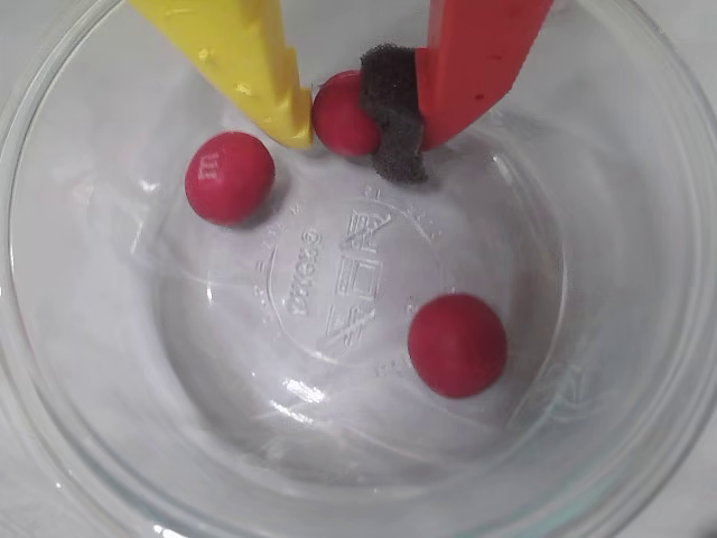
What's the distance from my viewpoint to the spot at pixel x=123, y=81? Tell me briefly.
Relative to the camera, the spot at pixel x=123, y=81 sits at a depth of 10.6 cm.
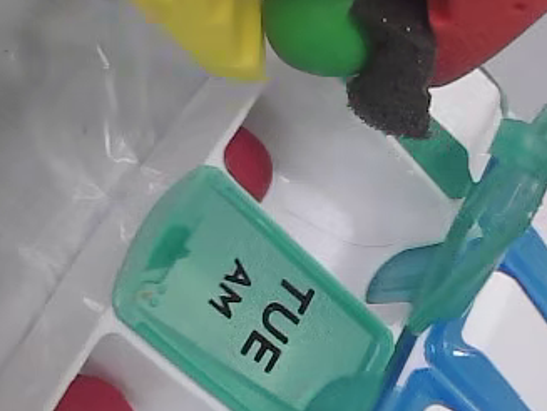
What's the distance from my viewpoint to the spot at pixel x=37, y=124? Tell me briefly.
Relative to the camera, the spot at pixel x=37, y=124 sits at a depth of 15.1 cm.
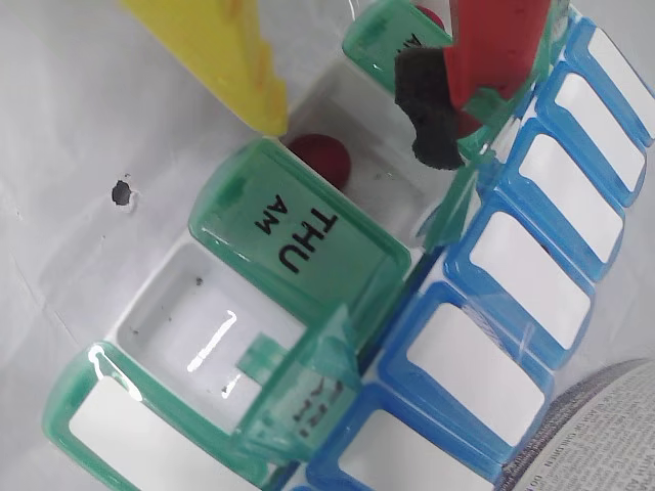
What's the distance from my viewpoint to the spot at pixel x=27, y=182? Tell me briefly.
Relative to the camera, the spot at pixel x=27, y=182 sits at a depth of 16.0 cm.
